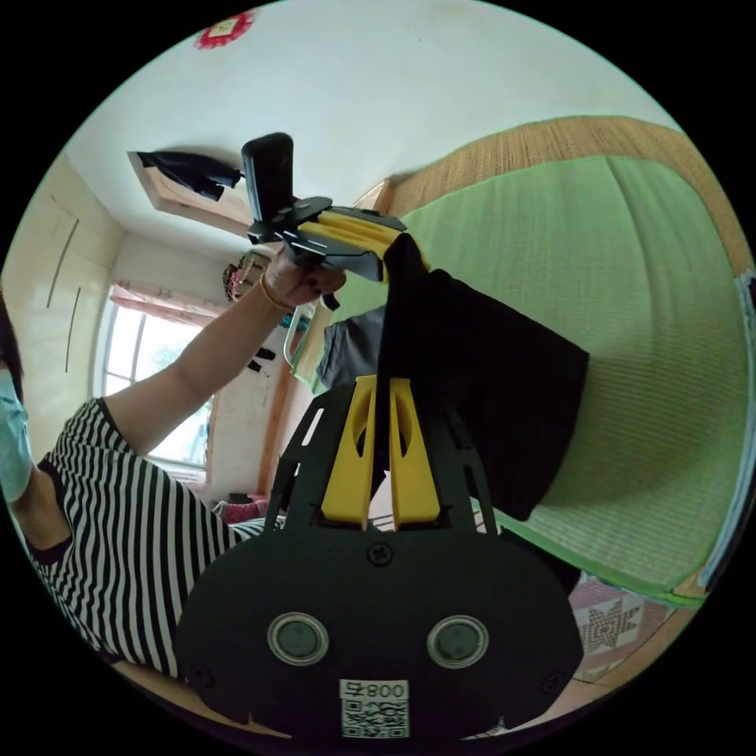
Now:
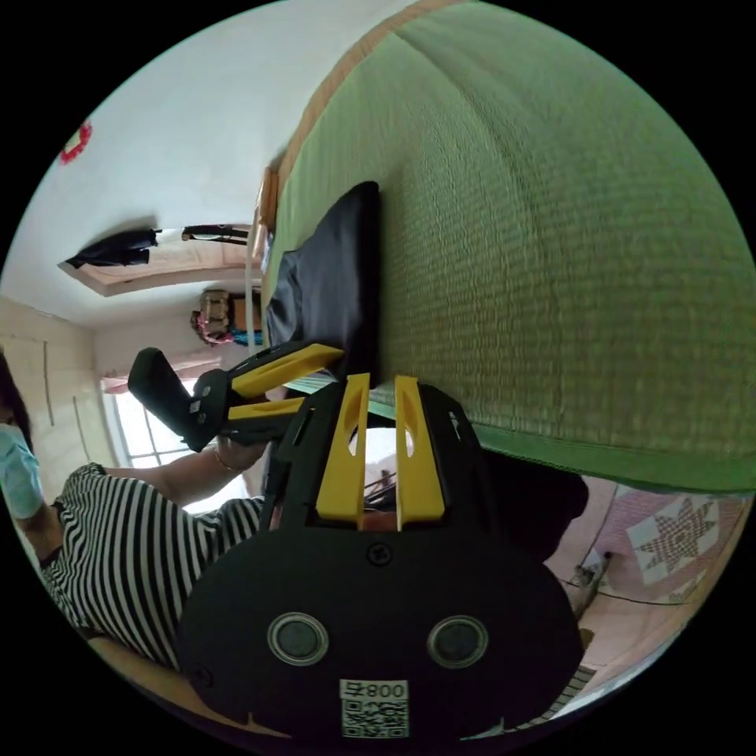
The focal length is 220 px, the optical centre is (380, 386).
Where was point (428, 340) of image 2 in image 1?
[550, 490]
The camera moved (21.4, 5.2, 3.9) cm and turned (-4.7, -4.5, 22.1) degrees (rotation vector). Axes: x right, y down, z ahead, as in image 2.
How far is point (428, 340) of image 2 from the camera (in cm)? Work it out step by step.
Same point in image 1: (550, 490)
Lens distortion: too large to triangulate
Depth ≈ 14.9 cm
